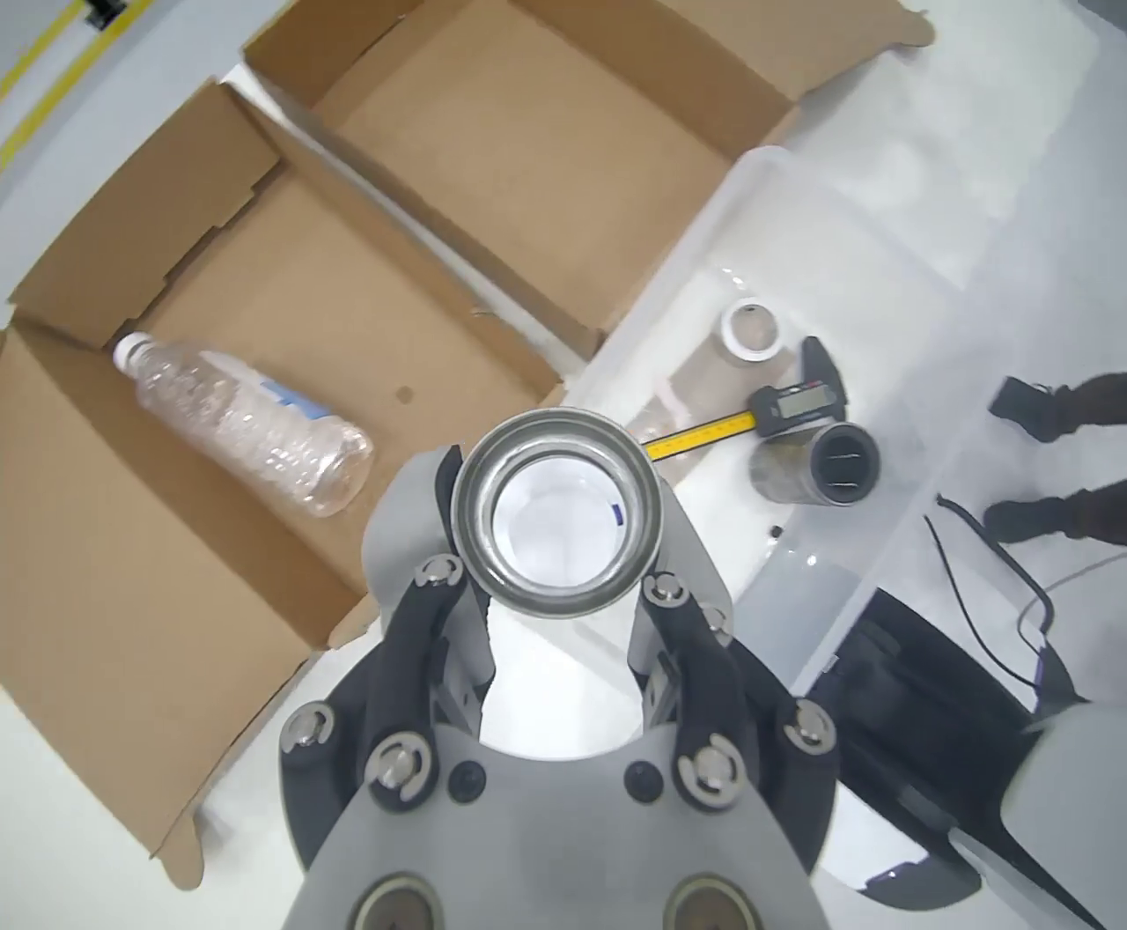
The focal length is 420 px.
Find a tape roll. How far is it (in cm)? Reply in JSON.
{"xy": [752, 328], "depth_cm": 31.7}
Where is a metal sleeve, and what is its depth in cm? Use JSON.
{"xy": [557, 432], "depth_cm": 10.3}
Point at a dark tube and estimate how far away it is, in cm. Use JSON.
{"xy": [840, 468], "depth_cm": 26.4}
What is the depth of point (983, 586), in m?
0.69
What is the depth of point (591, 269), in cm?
31.9
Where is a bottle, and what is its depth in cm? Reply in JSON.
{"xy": [246, 422], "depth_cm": 25.3}
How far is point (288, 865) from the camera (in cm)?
30.1
